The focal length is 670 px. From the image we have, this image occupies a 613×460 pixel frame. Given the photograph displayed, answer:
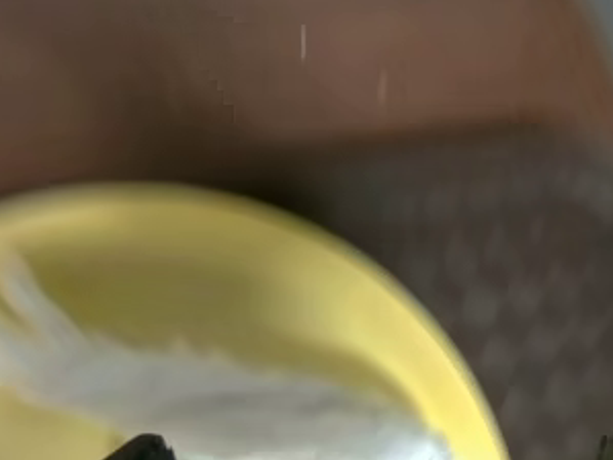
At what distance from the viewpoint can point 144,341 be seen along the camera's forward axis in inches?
7.15

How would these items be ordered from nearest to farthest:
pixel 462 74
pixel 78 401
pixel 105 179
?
1. pixel 78 401
2. pixel 105 179
3. pixel 462 74

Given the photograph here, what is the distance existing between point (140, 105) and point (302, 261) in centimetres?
7.4

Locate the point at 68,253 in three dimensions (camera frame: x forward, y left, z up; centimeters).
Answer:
(17.8, 6.0, -0.6)

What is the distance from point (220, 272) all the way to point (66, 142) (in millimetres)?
62

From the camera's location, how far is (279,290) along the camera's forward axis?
0.191 meters

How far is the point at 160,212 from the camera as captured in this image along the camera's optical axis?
7.16 inches

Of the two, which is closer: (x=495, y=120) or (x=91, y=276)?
(x=91, y=276)

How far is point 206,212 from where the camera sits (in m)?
0.184

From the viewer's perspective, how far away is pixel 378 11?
0.830 ft

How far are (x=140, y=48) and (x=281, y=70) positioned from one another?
0.046 metres

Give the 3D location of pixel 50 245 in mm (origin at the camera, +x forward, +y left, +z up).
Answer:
(175, 64, -4)

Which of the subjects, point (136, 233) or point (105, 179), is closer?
point (136, 233)

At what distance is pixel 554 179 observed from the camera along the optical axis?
0.797 ft

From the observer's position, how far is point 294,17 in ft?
0.795

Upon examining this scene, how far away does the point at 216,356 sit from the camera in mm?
180

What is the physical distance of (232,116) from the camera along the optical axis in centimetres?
22.1

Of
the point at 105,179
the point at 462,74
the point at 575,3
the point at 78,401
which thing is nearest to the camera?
the point at 78,401

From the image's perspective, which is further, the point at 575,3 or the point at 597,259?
the point at 575,3

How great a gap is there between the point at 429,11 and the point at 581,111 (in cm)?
7.3

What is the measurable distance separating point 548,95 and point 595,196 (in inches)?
1.79

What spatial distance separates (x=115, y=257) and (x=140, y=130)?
0.048m

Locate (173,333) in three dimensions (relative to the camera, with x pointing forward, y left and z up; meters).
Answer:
(0.187, 0.036, -0.028)
